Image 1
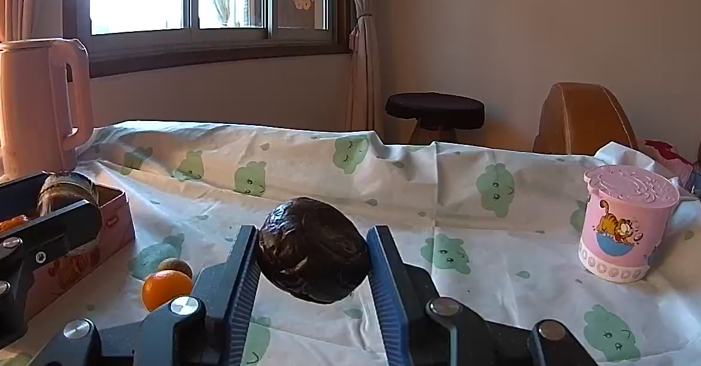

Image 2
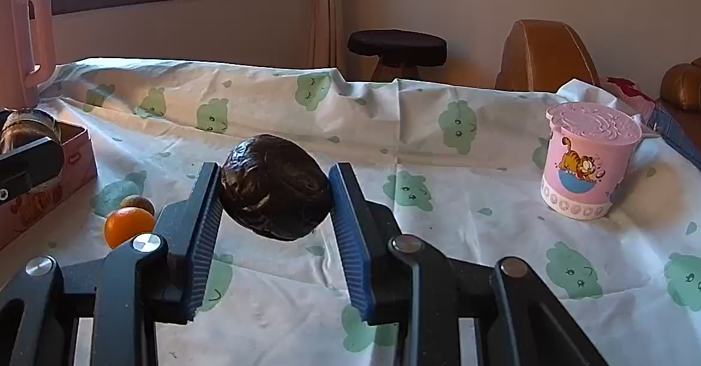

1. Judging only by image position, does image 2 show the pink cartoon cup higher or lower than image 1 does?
higher
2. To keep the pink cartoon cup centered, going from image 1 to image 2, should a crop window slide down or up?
up
